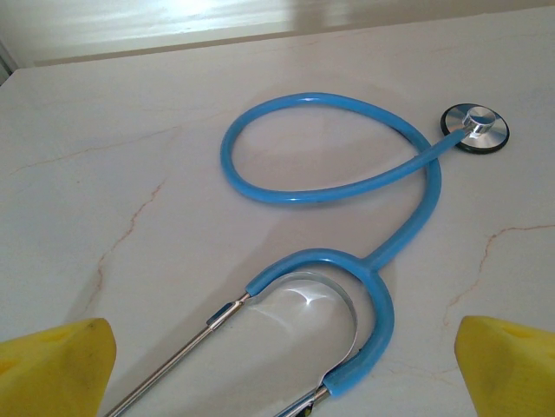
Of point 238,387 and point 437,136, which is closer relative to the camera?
point 238,387

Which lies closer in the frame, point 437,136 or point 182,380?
point 182,380

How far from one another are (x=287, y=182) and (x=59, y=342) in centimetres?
16.9

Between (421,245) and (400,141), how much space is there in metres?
0.091

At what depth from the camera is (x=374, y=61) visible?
0.330 meters

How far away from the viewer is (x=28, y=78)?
1.236 ft

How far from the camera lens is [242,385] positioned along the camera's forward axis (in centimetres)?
14.8

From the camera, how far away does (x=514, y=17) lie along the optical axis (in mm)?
366

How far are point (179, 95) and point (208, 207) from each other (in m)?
0.150

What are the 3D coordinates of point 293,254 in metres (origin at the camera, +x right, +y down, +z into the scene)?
(0.008, 0.025, 0.182)

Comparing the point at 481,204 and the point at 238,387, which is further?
the point at 481,204

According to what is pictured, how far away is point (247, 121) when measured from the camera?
276mm

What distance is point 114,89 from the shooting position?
33.8 cm

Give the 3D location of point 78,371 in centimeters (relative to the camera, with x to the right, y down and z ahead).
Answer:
(-4.7, 3.9, 8.0)

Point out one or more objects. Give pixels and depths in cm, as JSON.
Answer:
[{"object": "blue-tubed stethoscope", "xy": [345, 190], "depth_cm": 20.7}]

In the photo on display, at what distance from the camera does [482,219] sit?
19.6 centimetres

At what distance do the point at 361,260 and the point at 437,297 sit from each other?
4.1 cm

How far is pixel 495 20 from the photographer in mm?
365
